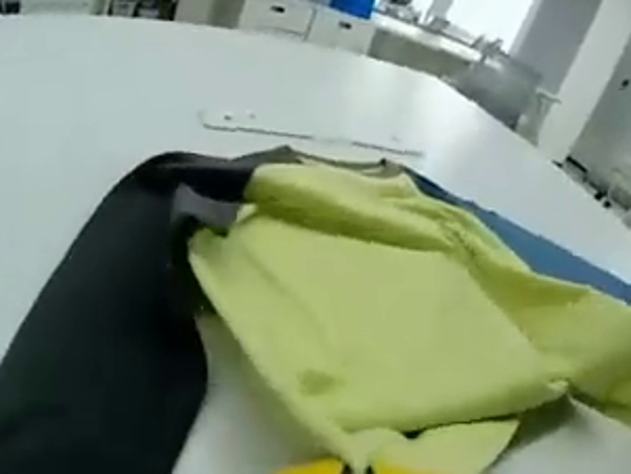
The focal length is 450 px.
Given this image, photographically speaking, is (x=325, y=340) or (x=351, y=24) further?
(x=351, y=24)

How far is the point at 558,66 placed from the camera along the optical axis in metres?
3.600

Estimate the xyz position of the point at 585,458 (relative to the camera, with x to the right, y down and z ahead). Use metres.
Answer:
(0.178, 0.144, 0.226)

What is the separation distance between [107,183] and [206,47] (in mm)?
532

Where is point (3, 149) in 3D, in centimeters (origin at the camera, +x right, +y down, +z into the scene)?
(-29.0, -8.7, 33.0)

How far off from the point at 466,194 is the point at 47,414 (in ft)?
1.608

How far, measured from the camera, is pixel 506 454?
21.8 centimetres

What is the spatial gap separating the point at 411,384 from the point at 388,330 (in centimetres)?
3.9

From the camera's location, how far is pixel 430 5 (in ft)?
17.987

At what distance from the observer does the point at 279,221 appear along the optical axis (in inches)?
12.34

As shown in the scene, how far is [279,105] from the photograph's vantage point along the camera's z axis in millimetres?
582

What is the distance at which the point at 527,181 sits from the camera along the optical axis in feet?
2.156

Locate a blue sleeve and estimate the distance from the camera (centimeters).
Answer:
(548, 259), 43.3 centimeters

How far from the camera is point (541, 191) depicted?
645 millimetres

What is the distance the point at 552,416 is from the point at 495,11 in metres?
5.542

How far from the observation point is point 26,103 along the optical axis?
1.355 ft

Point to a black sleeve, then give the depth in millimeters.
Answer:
(86, 395), 180 millimeters

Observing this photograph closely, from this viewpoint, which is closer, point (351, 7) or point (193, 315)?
point (193, 315)

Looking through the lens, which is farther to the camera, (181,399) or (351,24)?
(351,24)

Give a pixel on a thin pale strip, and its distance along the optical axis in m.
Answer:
(296,128), 0.526 m
